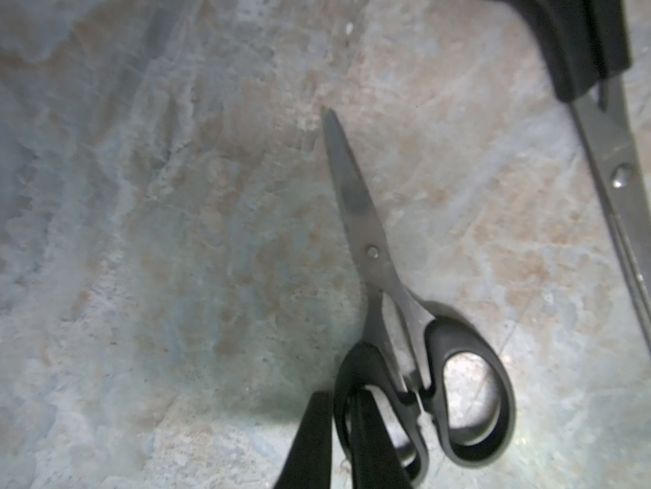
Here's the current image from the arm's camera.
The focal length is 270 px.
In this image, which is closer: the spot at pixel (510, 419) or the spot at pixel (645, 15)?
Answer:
The spot at pixel (645, 15).
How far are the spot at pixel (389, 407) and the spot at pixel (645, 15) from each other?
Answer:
12.9 cm.
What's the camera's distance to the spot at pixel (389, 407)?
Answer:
9.3 cm.
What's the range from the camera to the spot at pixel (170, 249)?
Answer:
9.1 cm.
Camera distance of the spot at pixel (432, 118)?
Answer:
7.8 cm.
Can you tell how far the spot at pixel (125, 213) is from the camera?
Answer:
9.0 cm.
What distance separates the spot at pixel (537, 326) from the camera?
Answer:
8.6 cm.
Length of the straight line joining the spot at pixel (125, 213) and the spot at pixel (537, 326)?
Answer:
13.7 cm.
